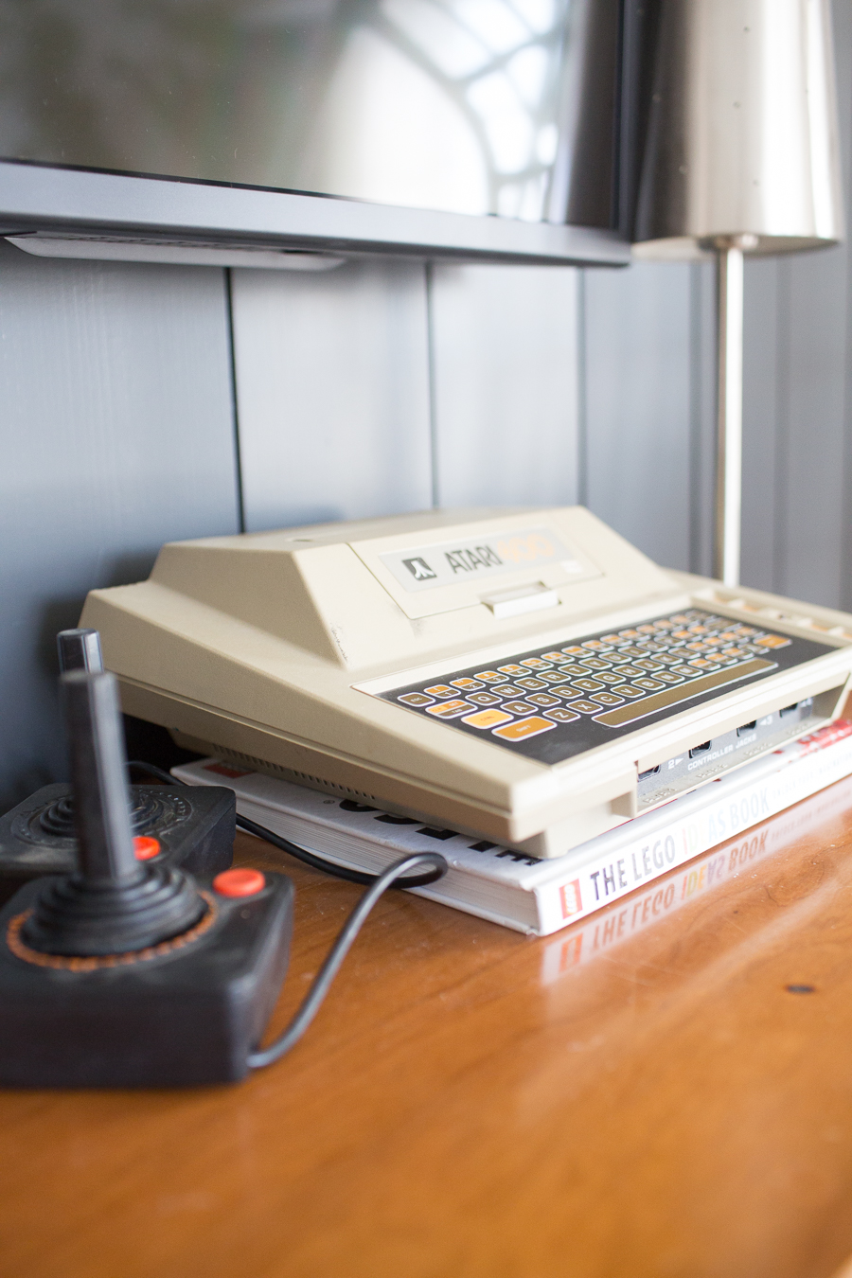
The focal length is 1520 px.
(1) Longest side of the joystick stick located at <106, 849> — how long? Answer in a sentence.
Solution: The object referred to as the joystick stick located at <106, 849> is roughly 95 millimetres long.
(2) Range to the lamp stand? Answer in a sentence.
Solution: As far as I can tell, the lamp stand is 878 millimetres from the camera.
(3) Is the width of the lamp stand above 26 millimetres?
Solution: no
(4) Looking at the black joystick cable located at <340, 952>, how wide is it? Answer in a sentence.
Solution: The breadth of the black joystick cable located at <340, 952> is about 5 millimetres.
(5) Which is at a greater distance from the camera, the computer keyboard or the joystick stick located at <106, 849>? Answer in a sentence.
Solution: From the camera's viewpoint, the farther of the computer keyboard and the joystick stick located at <106, 849> is the computer keyboard.
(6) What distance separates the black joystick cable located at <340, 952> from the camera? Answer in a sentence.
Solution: The black joystick cable located at <340, 952> appears at a camera distance of 543 millimetres.
